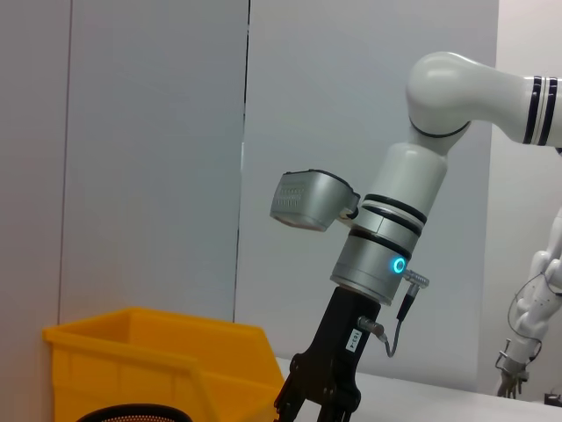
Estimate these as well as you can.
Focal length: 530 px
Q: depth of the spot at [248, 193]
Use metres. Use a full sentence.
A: The range from the camera to the spot at [248, 193] is 0.947 metres.
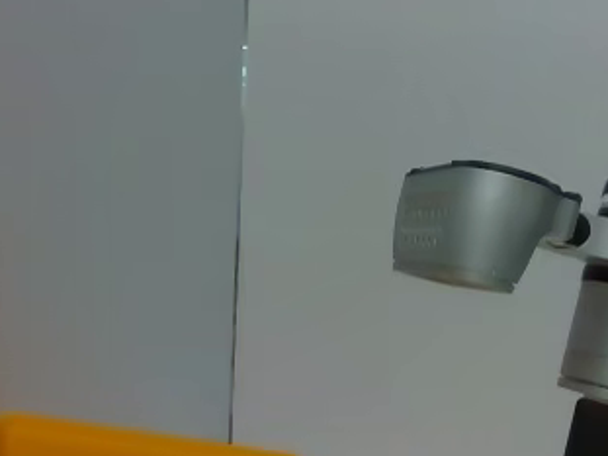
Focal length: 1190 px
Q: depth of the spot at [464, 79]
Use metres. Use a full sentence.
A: The range from the camera to the spot at [464, 79] is 0.887 metres.
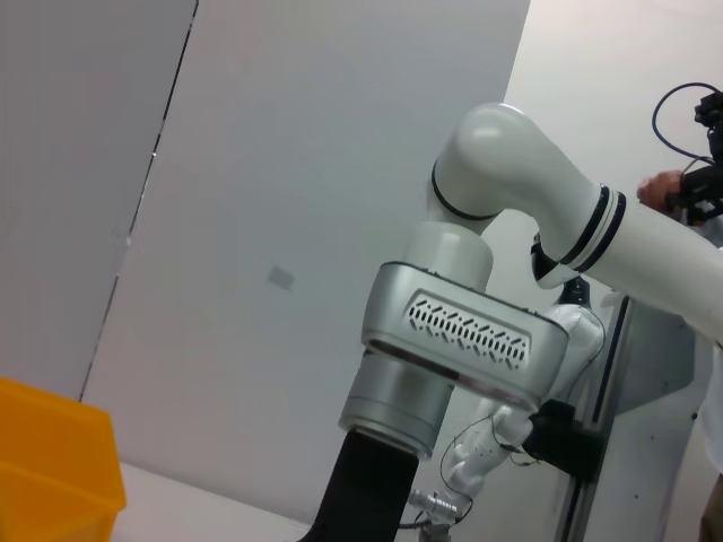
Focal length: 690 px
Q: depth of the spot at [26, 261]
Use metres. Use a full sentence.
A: The range from the camera to the spot at [26, 261] is 0.716 metres.
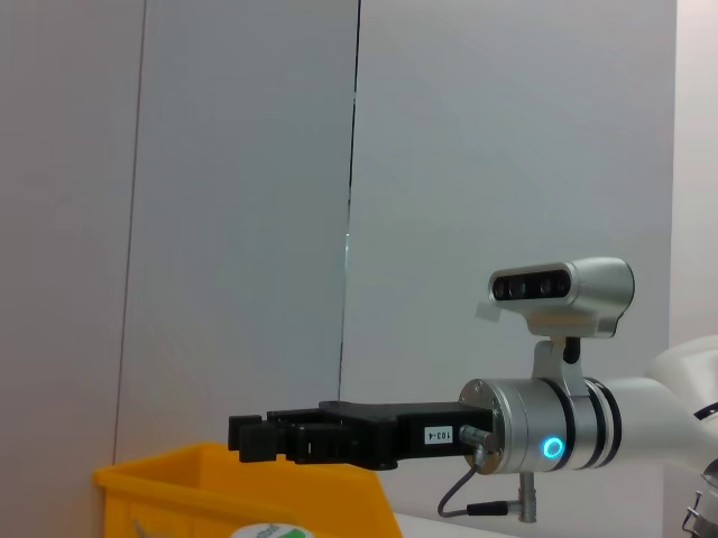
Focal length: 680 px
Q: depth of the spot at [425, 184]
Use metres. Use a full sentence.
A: The range from the camera to the spot at [425, 184] is 0.913 metres.
